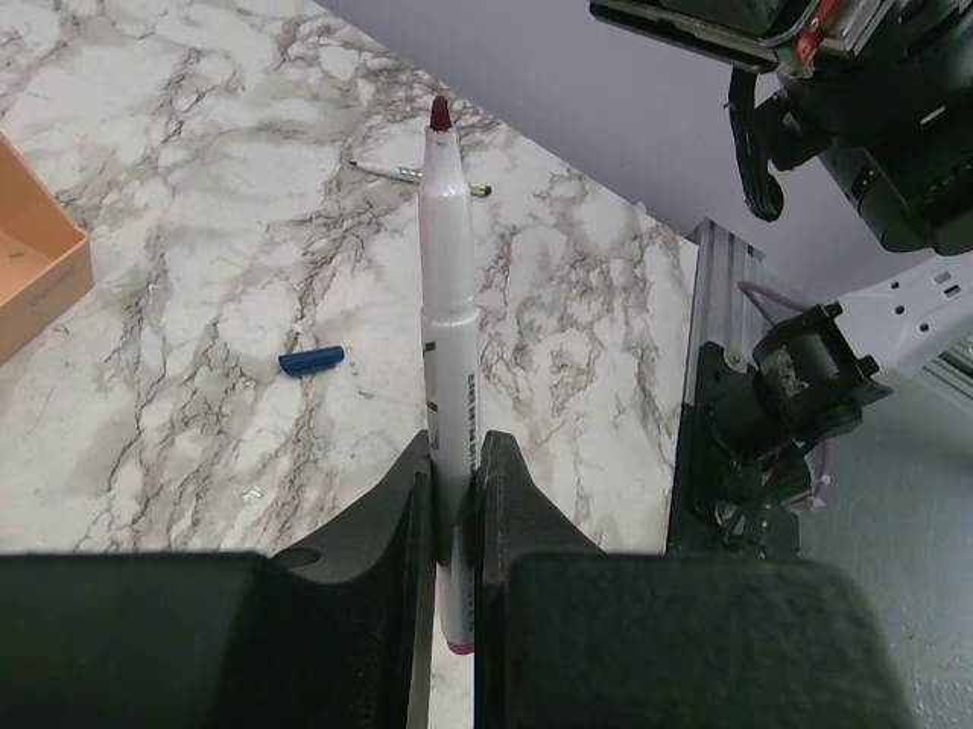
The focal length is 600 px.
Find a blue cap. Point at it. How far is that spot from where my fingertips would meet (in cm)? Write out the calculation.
Where the fingertips would meet: at (463, 446), depth ≈ 14.9 cm
Blue cap: at (312, 360), depth ≈ 38.6 cm
Forward = object depth - fingertip depth = 38.6 - 14.9 = 23.7 cm
Right of the fingertips ≈ -10.9 cm
Down from the fingertips ≈ -2.6 cm
Straight-line distance = sqrt(forward^2 + right^2 + down^2) = sqrt(23.7^2 + (-10.9)^2 + (-2.6)^2) = 26.2 cm
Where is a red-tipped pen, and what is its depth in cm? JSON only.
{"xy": [446, 274], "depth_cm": 9.2}
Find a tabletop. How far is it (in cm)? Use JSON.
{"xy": [183, 228], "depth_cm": 40.6}
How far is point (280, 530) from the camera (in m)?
0.332
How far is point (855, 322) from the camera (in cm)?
41.2
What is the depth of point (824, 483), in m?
0.550
